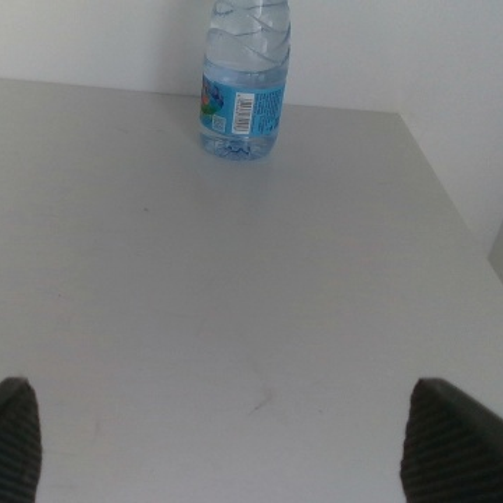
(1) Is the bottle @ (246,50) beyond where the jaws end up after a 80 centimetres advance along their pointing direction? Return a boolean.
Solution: False
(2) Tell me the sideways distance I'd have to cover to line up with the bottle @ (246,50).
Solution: 0.032 metres right
